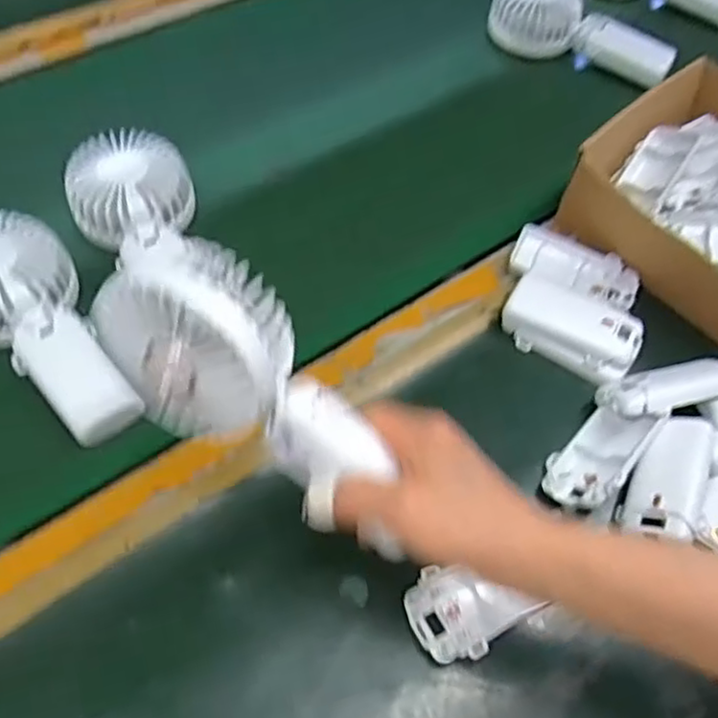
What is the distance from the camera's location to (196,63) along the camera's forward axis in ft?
2.225

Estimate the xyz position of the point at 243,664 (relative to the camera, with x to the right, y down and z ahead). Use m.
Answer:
(-0.061, 0.164, 0.370)

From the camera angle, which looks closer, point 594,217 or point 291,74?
point 594,217

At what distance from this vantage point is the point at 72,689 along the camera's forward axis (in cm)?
36.3

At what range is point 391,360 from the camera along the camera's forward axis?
0.478 m

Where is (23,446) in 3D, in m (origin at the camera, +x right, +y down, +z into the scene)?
(-0.219, 0.058, 0.471)

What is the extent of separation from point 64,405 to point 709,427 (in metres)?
0.404

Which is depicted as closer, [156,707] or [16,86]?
[156,707]

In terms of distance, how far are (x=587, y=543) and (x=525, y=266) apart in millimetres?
277

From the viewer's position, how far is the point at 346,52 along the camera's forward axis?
690mm

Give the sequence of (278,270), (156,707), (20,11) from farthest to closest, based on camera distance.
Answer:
(20,11) > (278,270) > (156,707)

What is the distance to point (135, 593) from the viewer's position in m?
0.387

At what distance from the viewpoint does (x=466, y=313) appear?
50.5 centimetres

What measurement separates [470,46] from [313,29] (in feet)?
0.520

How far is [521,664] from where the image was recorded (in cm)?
37.1

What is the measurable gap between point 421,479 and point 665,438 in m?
0.209

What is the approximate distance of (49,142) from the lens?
657 millimetres

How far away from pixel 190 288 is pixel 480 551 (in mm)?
162

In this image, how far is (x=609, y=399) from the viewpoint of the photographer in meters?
0.445

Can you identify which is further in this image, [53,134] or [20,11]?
[20,11]

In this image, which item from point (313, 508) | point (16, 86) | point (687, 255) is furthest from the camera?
point (16, 86)

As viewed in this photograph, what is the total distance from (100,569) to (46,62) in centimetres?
48.5

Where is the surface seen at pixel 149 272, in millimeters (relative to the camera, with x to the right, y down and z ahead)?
(-87, -35, 300)
